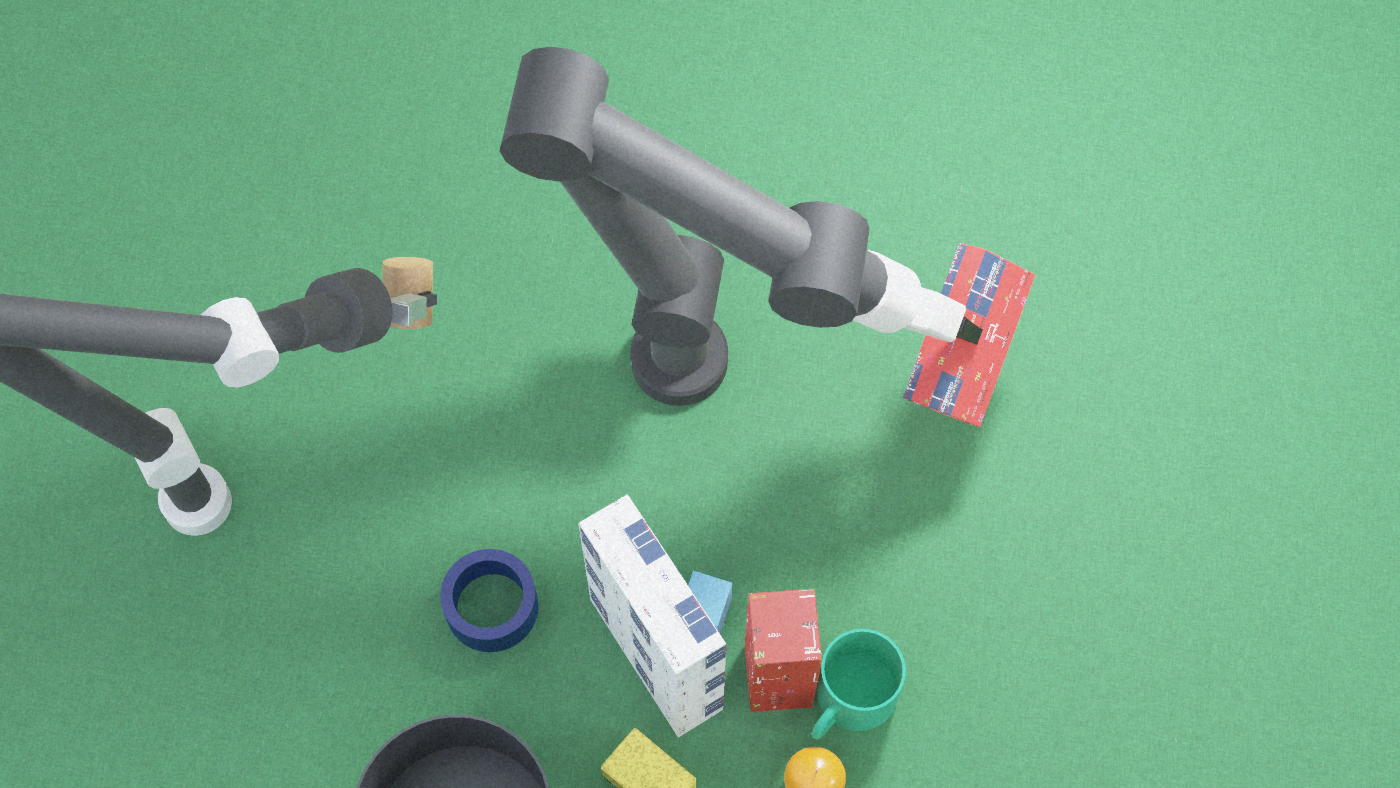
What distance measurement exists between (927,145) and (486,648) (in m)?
0.81

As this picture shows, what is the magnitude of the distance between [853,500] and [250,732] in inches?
27.77

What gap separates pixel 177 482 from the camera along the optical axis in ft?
6.96

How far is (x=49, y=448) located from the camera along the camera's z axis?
2.29m

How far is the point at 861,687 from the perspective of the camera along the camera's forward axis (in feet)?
7.15

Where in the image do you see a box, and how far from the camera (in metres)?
(782, 649), 2.007 metres

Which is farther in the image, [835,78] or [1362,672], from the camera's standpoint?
[835,78]

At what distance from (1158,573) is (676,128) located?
30.76 inches

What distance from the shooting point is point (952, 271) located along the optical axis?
213.1 centimetres

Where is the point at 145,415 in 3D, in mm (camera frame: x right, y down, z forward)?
(-560, 22, 2038)

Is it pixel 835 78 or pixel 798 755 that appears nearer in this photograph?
pixel 798 755

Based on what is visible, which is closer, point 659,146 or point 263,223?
point 659,146

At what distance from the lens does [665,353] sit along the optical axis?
7.358 feet

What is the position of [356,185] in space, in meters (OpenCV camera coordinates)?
(-0.413, -0.251, 2.428)

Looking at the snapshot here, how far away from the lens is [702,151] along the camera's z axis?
2.45 metres

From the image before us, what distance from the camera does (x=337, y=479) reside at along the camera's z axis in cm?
227.7

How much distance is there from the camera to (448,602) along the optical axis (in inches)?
85.43

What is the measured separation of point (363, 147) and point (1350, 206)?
3.903ft
